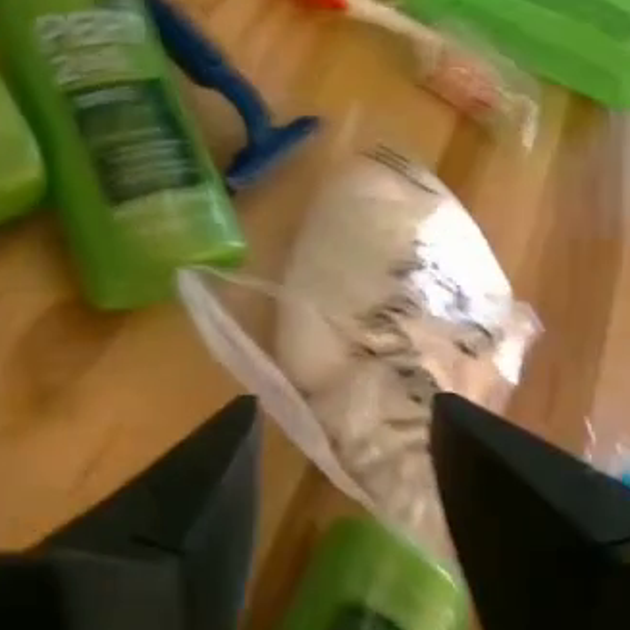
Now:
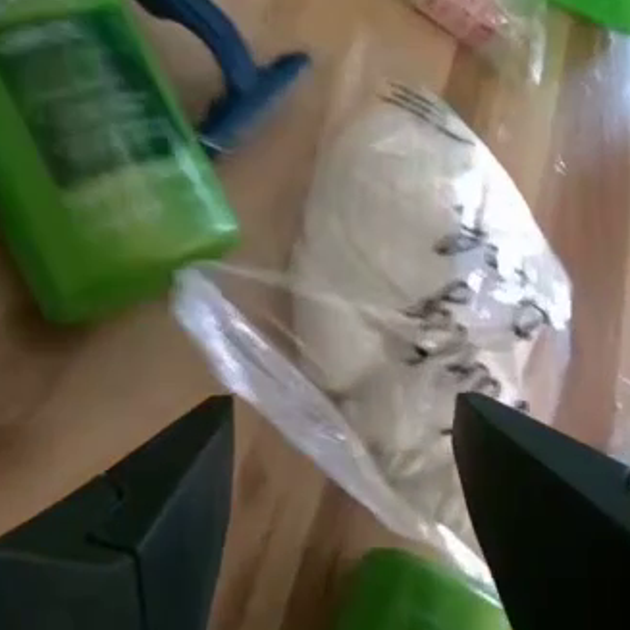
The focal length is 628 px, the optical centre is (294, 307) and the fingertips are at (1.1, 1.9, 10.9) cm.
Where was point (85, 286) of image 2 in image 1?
[122, 279]
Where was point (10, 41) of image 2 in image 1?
[85, 99]
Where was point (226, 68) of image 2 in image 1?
[249, 126]
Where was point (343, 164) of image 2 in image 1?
[329, 204]
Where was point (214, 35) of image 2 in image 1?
[241, 101]
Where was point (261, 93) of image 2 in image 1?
[273, 146]
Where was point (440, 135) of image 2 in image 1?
[413, 187]
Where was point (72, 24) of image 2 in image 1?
[130, 88]
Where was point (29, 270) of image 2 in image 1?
[82, 264]
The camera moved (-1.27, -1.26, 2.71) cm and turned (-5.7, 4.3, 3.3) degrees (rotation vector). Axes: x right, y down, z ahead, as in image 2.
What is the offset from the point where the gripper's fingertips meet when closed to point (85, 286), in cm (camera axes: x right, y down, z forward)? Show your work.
Match in image 1: (122, 279)
Lens distortion: small
With the camera's turn undone = (122, 279) rotated by (5.7, -4.3, -3.3) degrees = (65, 226)
Shift in y = 226 - 286 = -60 px
Pixels from centre = 226 - 307 = -81 px
Depth = (focal length * move down - pixels from centre * move ahead) / shift = (628 * (-1.26) - (-81) * 2.71) / (-60) = (-791.28 - (-219.51)) / (-60) = -571.77 / (-60) = 9.5 cm
Right of the camera = (x - centre x) * depth / focal length = (85 - 294) * 9.5 / 628 = -3.2 cm
Down from the camera = (y - centre y) * depth / focal length = (286 - 307) * 9.5 / 628 = -0.3 cm
From the fingertips = (right, down, depth) - fingertips = (-3.2, -0.3, 9.5) - (1.1, 1.9, 10.9) = (-4.3, -2.2, -1.4) cm
Between the fingers? no
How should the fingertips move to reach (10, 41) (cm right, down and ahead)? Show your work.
Match in image 1: (85, 99)
Lens distortion: small
With the camera's turn undone = (85, 99) rotated by (5.7, -4.3, -3.3) degrees = (7, 34)
Shift in y = 34 - 41 = -7 px, too small to triangulate
Depth by eye: about 9.3 cm
Right of the camera = (x - centre x) * depth / focal length = (10 - 294) * 9.3 / 628 = -4.2 cm
Down from the camera = (y - centre y) * depth / focal length = (41 - 307) * 9.3 / 628 = -3.9 cm
From the fingertips = (right, down, depth) - fingertips = (-4.2, -3.9, 9.3) - (1.1, 1.9, 10.9) = (-5.3, -5.8, -1.6) cm
Between the fingers? no
